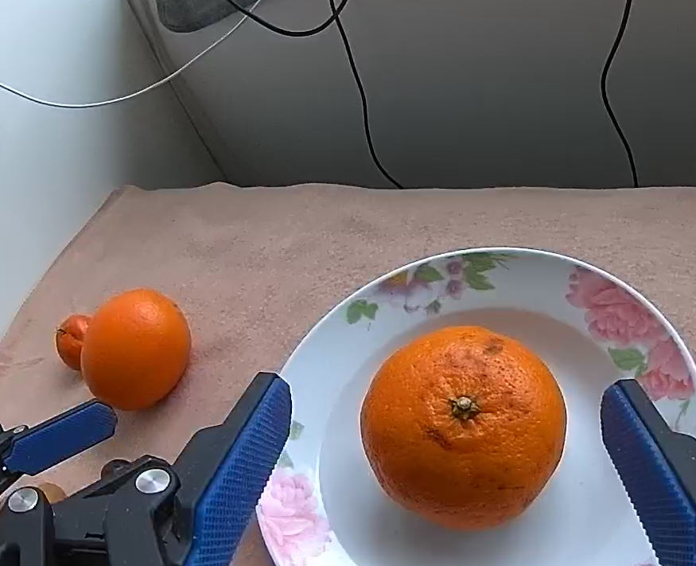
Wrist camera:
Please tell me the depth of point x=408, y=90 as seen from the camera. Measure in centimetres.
The depth is 42 cm.
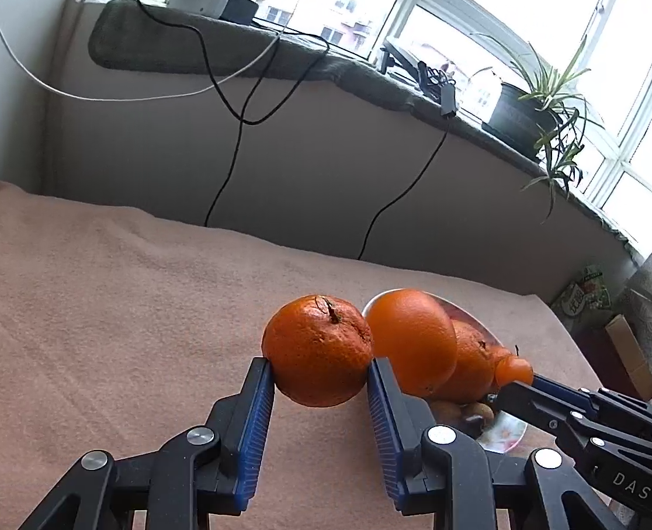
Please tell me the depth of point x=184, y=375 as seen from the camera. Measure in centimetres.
The depth is 21 cm.
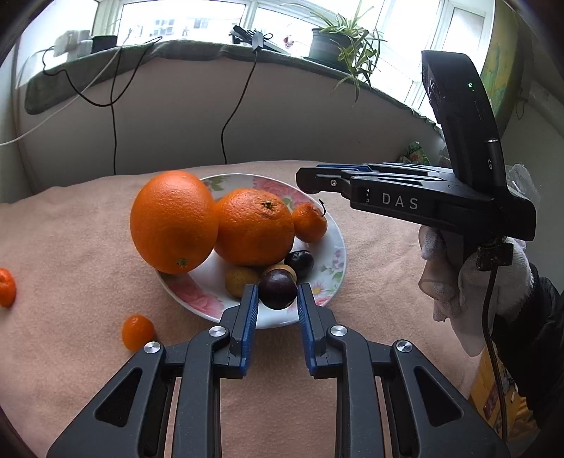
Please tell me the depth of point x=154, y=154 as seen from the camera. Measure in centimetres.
The depth is 37 cm.
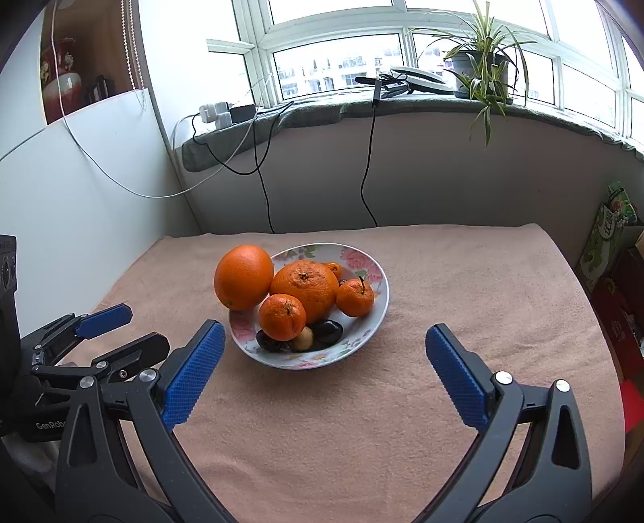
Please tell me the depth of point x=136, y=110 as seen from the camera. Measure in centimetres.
The depth is 40 cm.
